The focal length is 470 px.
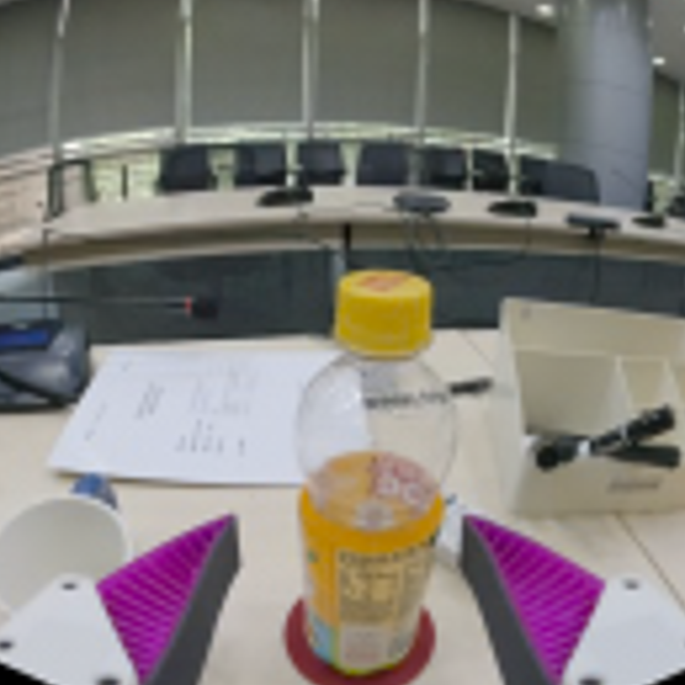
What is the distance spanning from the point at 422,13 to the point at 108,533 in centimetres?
597.7

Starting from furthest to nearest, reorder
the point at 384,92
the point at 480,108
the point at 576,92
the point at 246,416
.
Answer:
the point at 480,108 > the point at 384,92 > the point at 576,92 > the point at 246,416

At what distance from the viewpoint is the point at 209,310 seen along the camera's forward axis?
489mm

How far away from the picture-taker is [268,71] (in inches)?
169.96

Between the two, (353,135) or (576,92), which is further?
(353,135)

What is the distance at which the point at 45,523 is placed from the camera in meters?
0.214

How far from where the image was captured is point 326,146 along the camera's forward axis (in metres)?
4.591

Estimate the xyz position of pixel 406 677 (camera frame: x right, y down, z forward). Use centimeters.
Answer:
(3.4, 18.5, 20.6)

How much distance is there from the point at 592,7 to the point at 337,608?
4830mm

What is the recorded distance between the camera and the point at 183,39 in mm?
3844

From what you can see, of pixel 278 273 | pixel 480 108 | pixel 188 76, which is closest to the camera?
pixel 278 273

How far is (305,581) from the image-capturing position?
188 mm

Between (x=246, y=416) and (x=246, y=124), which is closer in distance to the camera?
(x=246, y=416)

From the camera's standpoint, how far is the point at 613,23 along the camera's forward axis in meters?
2.895

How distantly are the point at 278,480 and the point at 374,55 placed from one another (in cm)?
542.7

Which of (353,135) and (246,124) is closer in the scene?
(246,124)

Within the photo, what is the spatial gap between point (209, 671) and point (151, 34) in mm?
5233

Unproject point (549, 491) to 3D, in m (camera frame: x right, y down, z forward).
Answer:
(0.155, 0.111, 0.311)

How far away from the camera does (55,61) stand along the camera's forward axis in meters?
3.424

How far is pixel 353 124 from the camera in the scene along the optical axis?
191.86 inches

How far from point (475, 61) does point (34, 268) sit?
5567 millimetres

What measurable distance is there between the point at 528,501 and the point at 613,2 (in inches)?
185.32

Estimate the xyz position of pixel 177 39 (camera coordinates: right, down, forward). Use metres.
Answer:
(-1.720, -3.143, 3.827)
